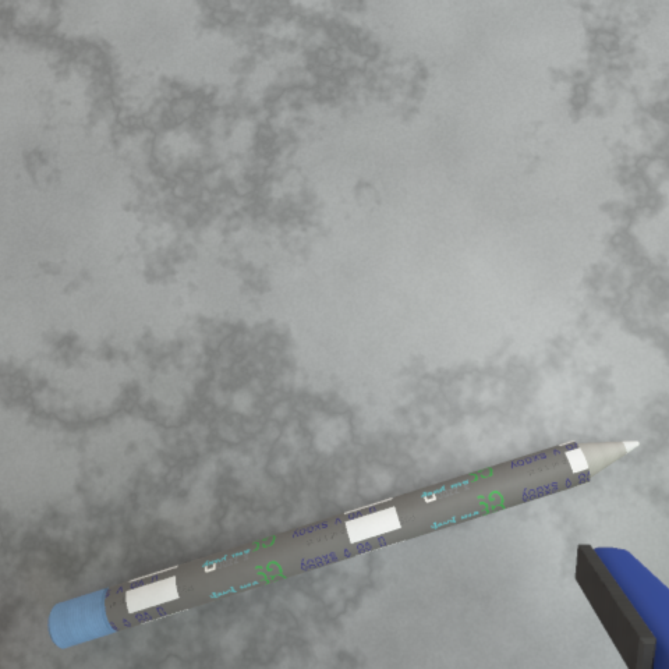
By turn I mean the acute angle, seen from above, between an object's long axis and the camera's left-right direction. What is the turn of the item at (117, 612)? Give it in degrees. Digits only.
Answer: 17
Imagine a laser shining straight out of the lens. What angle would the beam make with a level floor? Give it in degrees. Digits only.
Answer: 79
